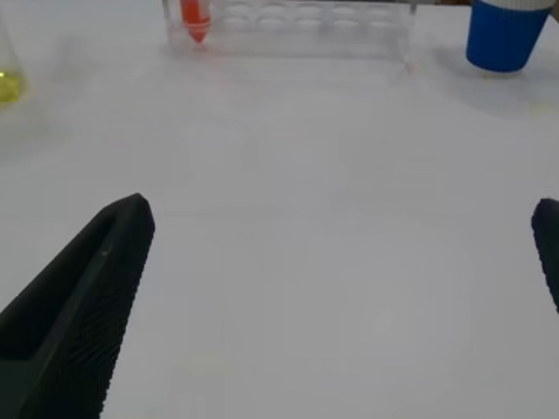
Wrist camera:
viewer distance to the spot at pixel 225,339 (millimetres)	263
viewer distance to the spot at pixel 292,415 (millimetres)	231
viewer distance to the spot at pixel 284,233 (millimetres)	322
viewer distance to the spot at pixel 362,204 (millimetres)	343
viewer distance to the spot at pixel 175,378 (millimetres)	246
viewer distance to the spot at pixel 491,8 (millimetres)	439
